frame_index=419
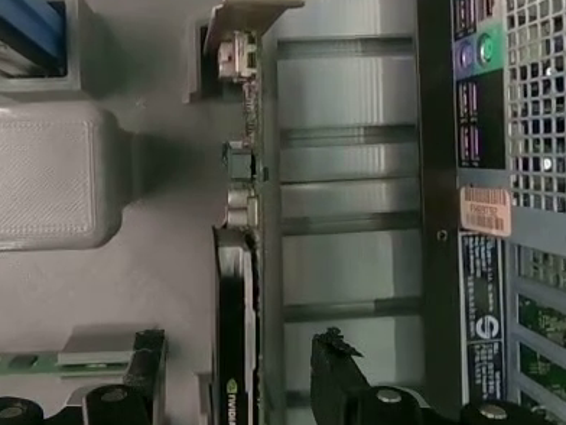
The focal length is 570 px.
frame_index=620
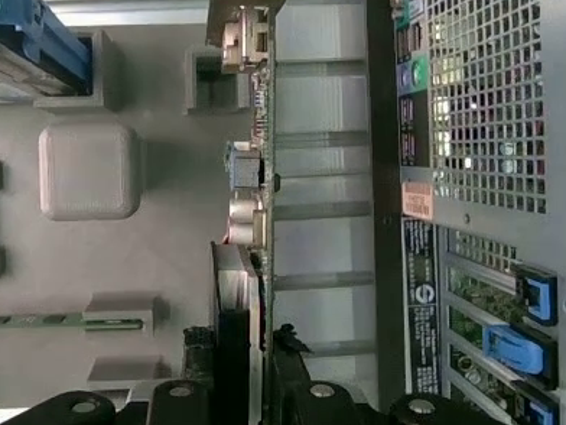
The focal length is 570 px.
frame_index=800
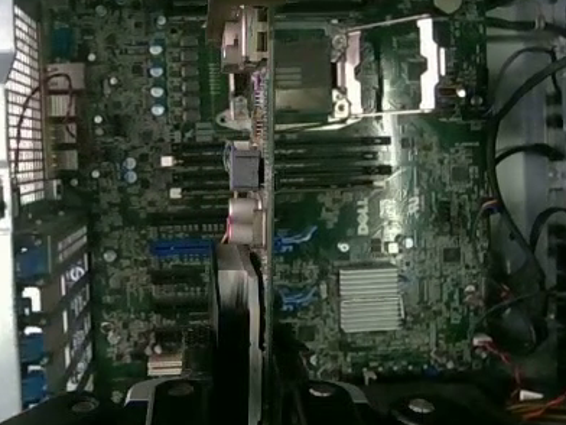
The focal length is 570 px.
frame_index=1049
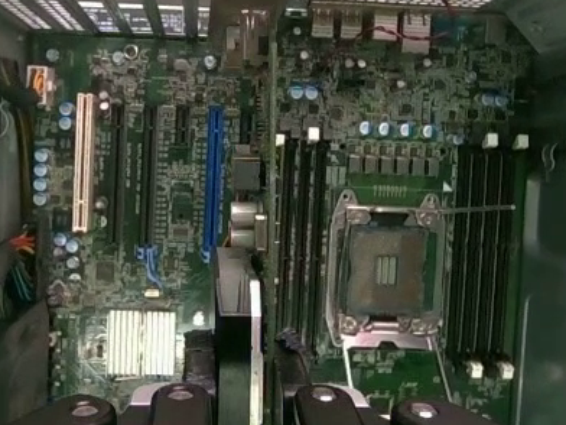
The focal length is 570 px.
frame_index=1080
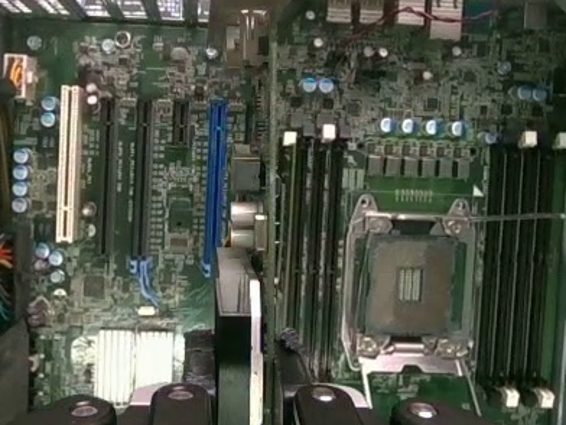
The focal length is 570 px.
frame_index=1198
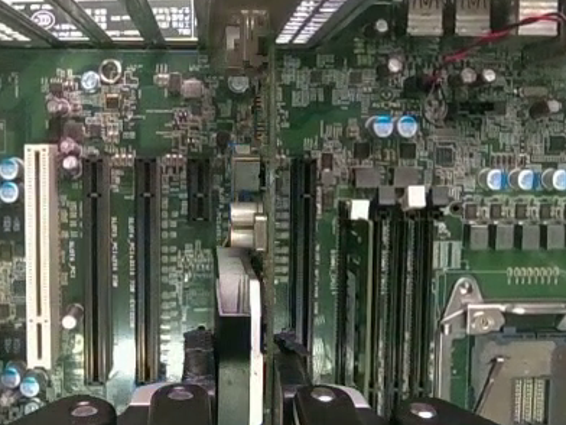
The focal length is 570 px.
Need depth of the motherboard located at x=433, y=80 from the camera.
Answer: Around 21.6 centimeters.
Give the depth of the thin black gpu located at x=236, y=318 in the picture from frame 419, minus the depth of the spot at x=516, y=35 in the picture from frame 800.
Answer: -24.8 centimeters.
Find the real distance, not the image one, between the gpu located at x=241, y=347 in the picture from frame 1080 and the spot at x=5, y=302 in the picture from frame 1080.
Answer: Around 20.4 centimeters.
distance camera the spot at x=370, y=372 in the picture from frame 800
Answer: Around 42.4 centimeters.
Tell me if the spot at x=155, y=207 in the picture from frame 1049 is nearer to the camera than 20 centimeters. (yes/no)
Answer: No.
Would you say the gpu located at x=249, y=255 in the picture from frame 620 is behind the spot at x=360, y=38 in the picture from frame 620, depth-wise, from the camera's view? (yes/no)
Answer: No.
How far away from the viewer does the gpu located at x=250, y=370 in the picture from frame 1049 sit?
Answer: Around 13.2 centimeters.
